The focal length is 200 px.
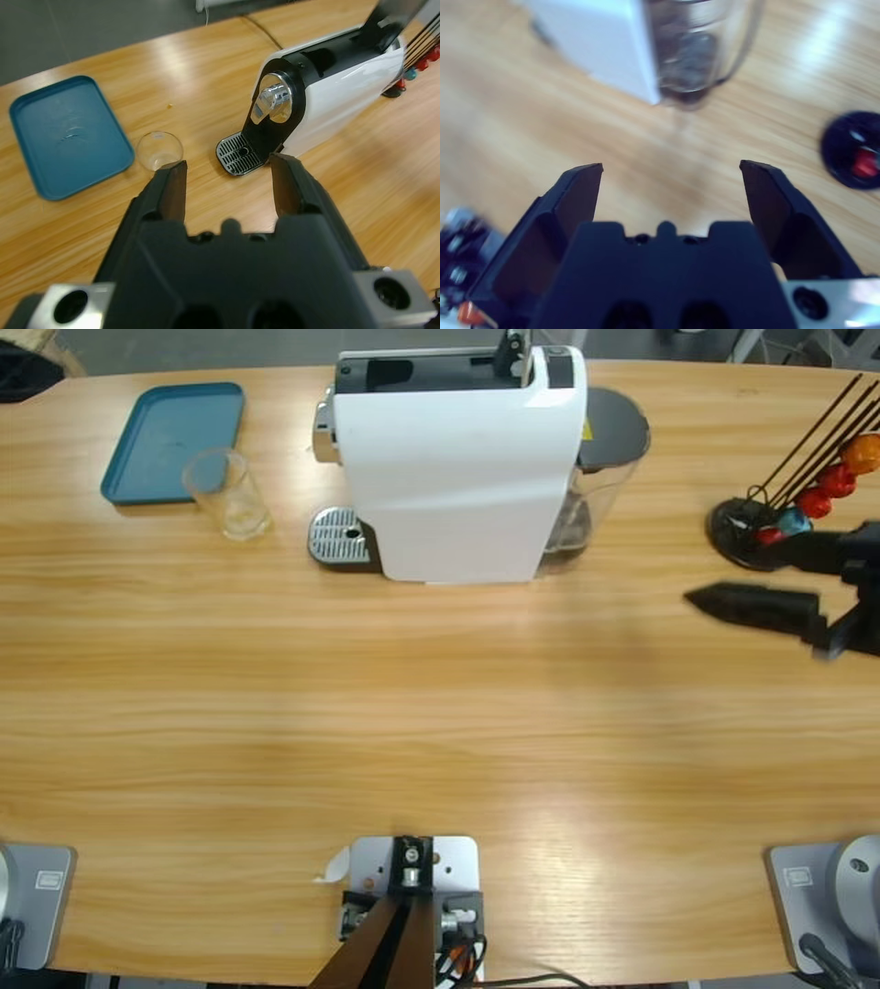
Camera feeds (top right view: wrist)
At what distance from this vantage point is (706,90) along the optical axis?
10.30 inches

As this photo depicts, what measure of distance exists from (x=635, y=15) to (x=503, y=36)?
0.355m

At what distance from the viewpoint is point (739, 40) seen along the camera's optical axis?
0.312 m

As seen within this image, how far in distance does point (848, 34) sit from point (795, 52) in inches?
3.54

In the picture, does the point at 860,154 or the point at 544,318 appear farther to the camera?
the point at 860,154

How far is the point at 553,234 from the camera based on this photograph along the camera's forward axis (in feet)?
0.255

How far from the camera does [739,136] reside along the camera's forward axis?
0.287 metres

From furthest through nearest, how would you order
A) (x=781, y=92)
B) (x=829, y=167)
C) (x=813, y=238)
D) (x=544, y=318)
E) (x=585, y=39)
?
(x=781, y=92) > (x=829, y=167) > (x=585, y=39) > (x=813, y=238) > (x=544, y=318)

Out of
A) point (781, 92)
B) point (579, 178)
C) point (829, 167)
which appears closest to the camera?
point (579, 178)

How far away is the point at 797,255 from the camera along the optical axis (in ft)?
0.252

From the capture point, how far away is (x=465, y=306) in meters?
0.257

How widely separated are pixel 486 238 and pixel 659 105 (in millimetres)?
313

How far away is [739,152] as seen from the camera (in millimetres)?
283

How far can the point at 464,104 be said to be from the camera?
34.2 centimetres

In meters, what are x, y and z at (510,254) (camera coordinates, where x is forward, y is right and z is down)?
(0.058, -0.045, 0.023)

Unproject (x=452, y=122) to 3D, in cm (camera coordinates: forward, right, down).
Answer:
(33.8, -36.7, -8.9)

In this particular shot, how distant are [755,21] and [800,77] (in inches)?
4.48

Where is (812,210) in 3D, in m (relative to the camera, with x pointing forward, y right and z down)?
(0.073, 0.053, 0.013)

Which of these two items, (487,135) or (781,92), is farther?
(487,135)

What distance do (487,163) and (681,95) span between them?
31.6cm

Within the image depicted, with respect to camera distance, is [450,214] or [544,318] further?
[450,214]

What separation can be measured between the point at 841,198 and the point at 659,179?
0.238 meters

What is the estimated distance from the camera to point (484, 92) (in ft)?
1.122
